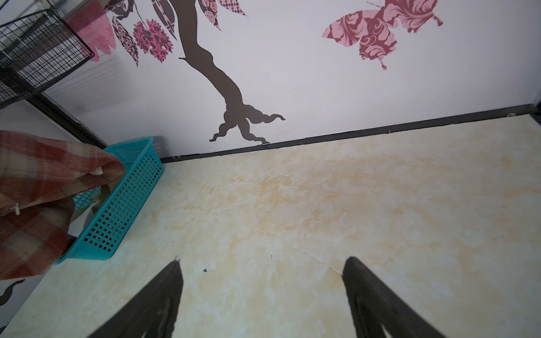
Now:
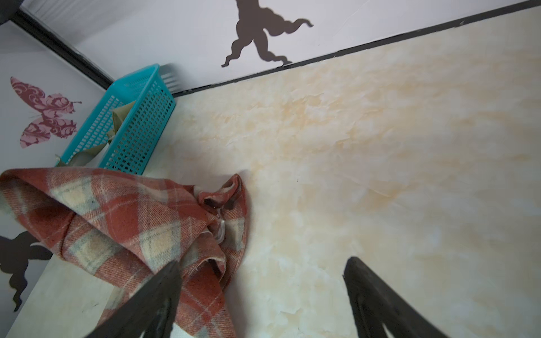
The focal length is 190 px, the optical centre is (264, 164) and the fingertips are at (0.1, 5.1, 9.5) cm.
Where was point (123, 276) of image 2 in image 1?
out of view
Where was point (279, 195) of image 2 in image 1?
[255, 271]
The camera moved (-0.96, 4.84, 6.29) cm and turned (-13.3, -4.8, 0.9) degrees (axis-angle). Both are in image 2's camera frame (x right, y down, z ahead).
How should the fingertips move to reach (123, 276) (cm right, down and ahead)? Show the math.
In image 1: out of view, so can't triangulate
Depth by eye ≈ 24.2 cm
Right of the camera ≈ -18.0 cm
Down from the camera ≈ 13.5 cm
From the fingertips = (right, down, depth) − fingertips = (-18.0, 13.5, 24.2) − (0.1, 5.1, 9.5) = (-18.1, 8.4, 14.7) cm
Between the fingers? no
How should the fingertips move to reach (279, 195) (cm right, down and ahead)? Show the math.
In image 1: (255, 271)
Lens distortion: small, but non-square pixels can throw off triangulation
Depth by eye ≈ 31.0 cm
Right of the camera ≈ 2.4 cm
Down from the camera ≈ 4.8 cm
From the fingertips = (right, down, depth) − fingertips = (2.4, 4.8, 31.0) − (0.1, 5.1, 9.5) = (2.3, -0.3, 21.5) cm
Between the fingers? no
